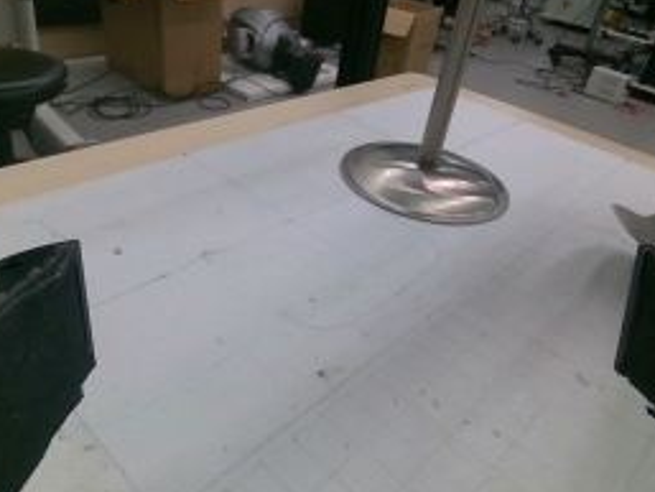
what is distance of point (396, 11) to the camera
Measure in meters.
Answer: I'd estimate 2.707 m.
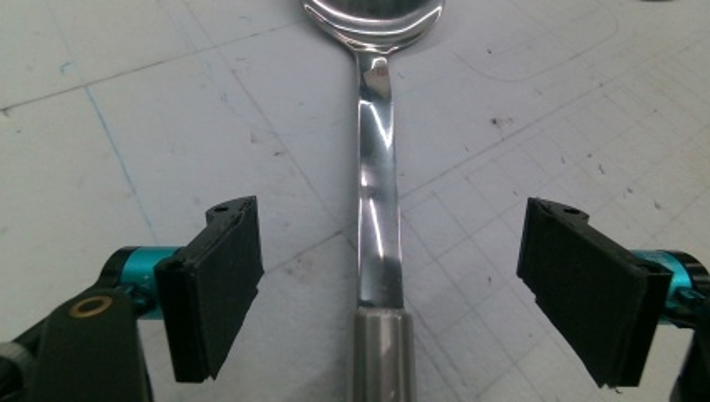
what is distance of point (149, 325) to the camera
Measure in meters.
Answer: I'd estimate 0.107 m.
